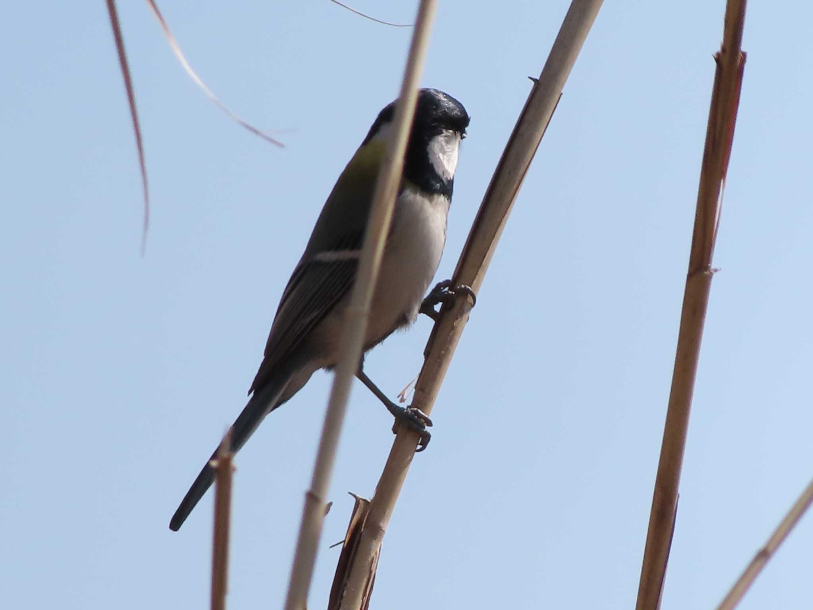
width of the small bird in scene - 3.7 cm
length (the small bird) - 13.4 cm
